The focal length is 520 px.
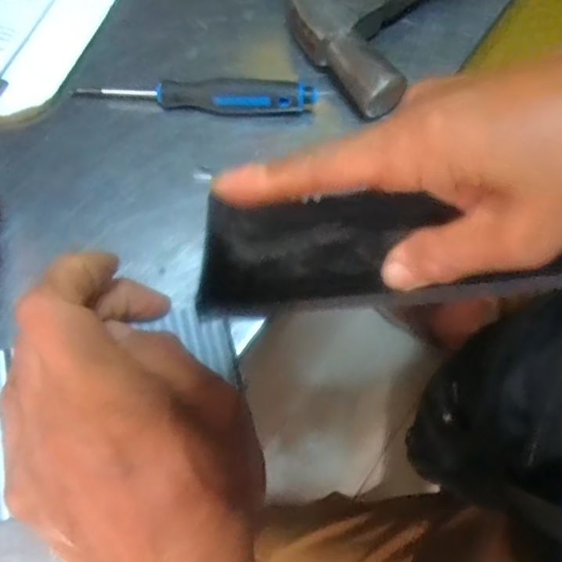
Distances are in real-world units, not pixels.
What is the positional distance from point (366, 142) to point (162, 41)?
0.633ft

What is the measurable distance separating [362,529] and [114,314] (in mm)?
324

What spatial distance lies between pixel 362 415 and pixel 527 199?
83.6cm

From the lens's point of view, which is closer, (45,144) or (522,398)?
(45,144)

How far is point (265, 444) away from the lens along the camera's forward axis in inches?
36.78

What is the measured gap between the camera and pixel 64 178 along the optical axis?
28.6cm

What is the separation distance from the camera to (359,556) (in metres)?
0.412

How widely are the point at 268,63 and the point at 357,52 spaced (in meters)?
0.059

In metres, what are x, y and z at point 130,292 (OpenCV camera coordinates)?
(-0.066, 0.005, 0.227)

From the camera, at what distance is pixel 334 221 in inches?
8.63

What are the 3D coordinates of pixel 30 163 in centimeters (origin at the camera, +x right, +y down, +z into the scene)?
(-14.0, -6.6, 28.8)

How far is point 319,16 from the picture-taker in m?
0.288

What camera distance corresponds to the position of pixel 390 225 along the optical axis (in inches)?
8.54

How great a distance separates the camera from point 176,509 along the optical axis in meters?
0.179

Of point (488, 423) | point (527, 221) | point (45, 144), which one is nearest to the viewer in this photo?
point (527, 221)

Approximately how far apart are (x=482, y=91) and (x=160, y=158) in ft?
0.589

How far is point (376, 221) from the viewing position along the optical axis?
21.6 centimetres

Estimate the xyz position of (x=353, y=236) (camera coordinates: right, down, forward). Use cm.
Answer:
(3.1, -1.9, 22.1)

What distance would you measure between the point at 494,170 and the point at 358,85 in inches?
5.33

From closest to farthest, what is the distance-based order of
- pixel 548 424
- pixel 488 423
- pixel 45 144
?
pixel 45 144, pixel 548 424, pixel 488 423

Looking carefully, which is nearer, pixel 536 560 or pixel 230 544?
pixel 230 544

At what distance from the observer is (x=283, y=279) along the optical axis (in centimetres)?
23.4
